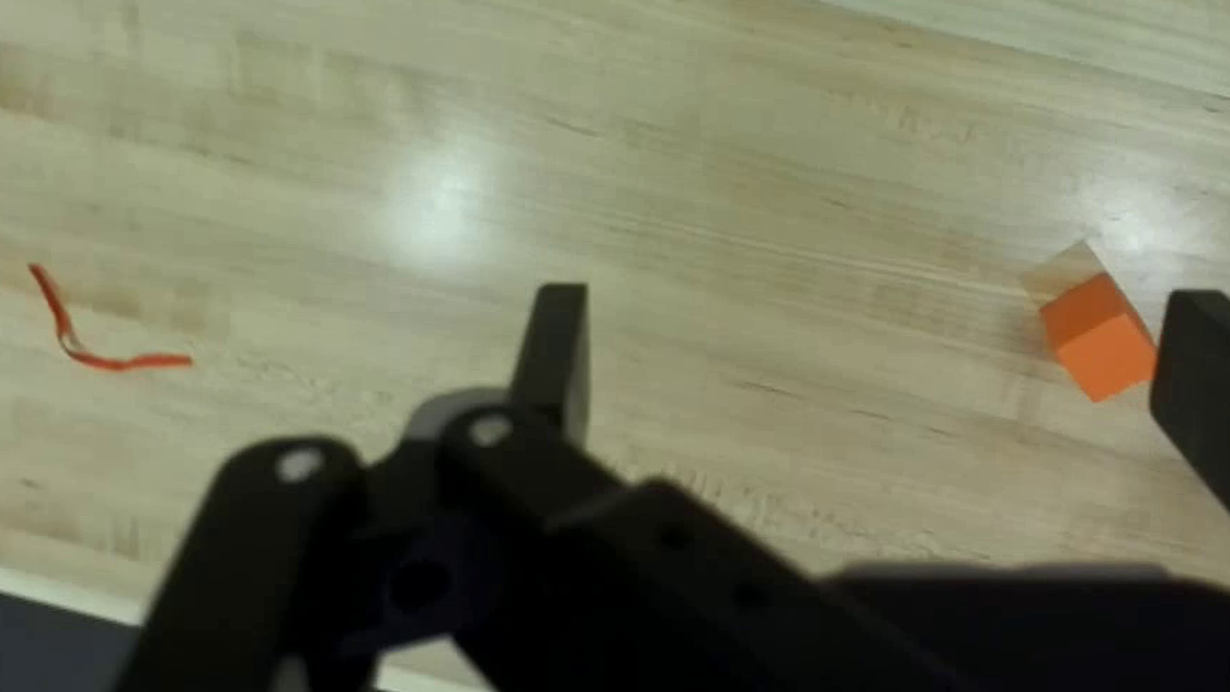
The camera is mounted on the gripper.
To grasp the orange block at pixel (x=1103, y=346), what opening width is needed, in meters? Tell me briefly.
The true width of the orange block at pixel (x=1103, y=346) is 0.027 meters.
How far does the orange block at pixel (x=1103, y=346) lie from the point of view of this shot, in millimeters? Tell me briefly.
From the lens, the orange block at pixel (x=1103, y=346) is about 329 millimeters away.
